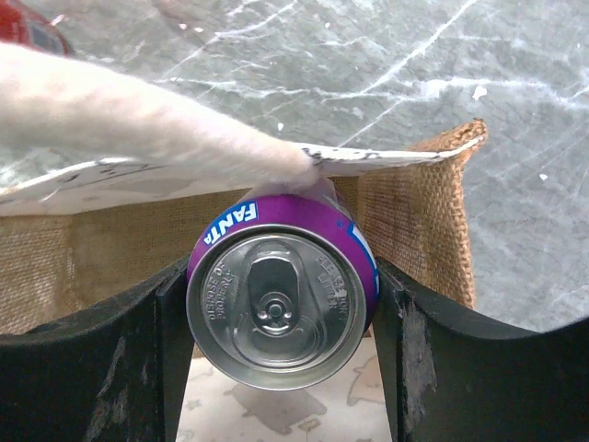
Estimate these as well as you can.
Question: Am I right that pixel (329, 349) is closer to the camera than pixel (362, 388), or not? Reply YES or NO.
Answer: YES

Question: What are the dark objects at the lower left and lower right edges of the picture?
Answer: They are the black fingers of a gripper.

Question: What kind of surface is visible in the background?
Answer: Grey marble-patterned surface with white veins

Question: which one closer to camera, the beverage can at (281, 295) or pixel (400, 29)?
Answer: the beverage can at (281, 295)

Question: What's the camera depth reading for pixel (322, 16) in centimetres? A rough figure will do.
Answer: Close to 24 cm.

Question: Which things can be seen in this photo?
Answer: A purple Fanta can, a fabric-lined woven container, black gripper fingers, and part of a red object are in view.

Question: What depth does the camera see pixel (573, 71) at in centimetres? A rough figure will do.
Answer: Estimated at 25 cm.

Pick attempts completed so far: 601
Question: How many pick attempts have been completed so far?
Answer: So far, 601 pick attempts have been completed.

